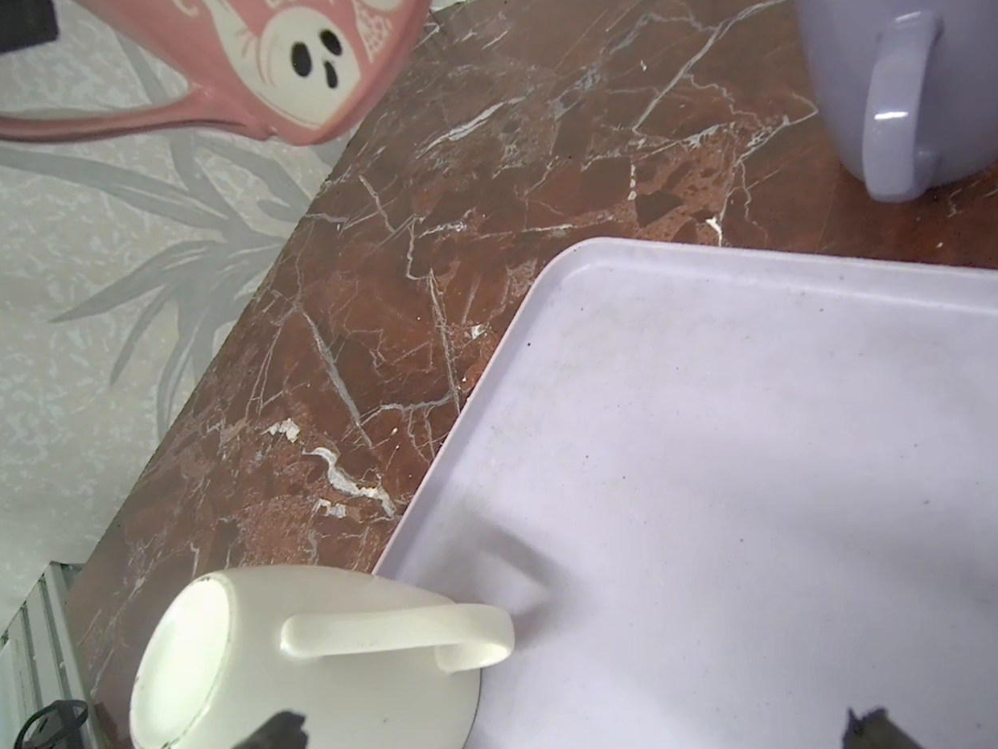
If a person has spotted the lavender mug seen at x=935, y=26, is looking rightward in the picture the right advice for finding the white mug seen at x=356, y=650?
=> no
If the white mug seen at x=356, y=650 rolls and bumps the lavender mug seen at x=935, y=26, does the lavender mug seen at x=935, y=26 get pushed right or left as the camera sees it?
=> right
